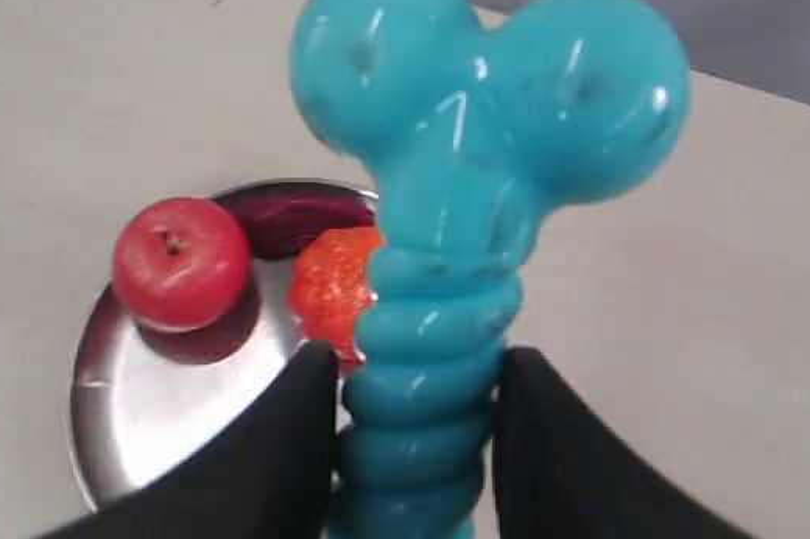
**Reading across the image the way English is read, which one comes later, the apple at (179, 264) or the fruit at (332, 288)?**
the fruit

**Suppose a toss meant for the fruit at (332, 288) hit the apple at (179, 264) instead. Did it go wide to the left or right of the target, as seen by the camera?**
left

**Which side edge, right or left, could the plate at (164, 404) reach only after the longer sideways trip?**
right

**Compared with the fruit at (332, 288), does the turquoise bone at (441, 301) need the focus ring turned more toward minimum focus?**
yes

